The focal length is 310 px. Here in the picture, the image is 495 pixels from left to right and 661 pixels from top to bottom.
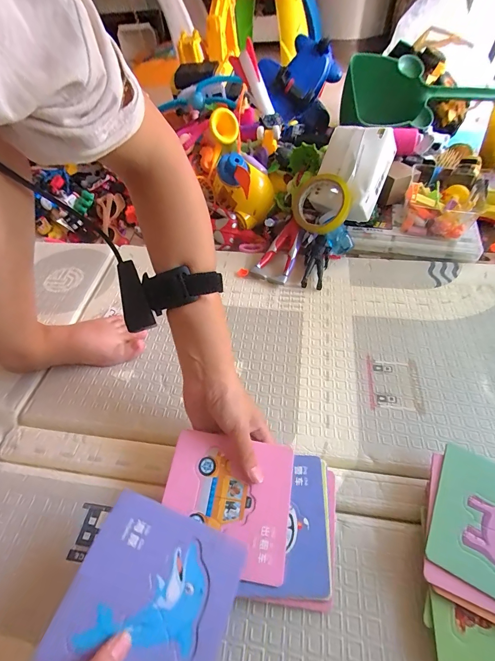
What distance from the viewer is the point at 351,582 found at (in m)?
0.294

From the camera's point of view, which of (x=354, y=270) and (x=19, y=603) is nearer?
(x=19, y=603)

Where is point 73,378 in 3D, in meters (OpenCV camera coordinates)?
(-0.252, 0.069, 0.448)

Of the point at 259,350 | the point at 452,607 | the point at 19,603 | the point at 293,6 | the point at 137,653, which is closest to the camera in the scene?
the point at 137,653

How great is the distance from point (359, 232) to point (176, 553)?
0.562m

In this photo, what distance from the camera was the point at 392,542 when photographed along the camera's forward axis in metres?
0.312

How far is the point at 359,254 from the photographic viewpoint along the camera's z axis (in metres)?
0.590

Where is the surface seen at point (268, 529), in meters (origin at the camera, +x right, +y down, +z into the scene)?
(0.020, 0.190, 0.293)

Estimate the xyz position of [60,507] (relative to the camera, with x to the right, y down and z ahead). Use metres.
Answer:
(-0.209, 0.198, 0.345)

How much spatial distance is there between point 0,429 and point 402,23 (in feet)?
4.266

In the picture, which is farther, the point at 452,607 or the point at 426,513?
the point at 426,513

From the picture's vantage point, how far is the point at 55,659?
22.0 centimetres

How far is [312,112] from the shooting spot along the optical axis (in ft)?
2.223

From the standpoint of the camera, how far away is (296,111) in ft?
2.269

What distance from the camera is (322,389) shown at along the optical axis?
419 millimetres

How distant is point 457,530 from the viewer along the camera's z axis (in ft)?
0.952

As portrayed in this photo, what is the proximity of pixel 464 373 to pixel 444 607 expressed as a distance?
0.267 meters

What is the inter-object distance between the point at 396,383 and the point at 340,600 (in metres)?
0.251

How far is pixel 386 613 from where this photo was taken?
0.280m

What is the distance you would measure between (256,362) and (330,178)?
1.088 feet

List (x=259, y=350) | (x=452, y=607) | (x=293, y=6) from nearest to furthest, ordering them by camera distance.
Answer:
(x=452, y=607) → (x=259, y=350) → (x=293, y=6)

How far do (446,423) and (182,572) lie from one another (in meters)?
0.338

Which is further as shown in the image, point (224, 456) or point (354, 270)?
point (354, 270)
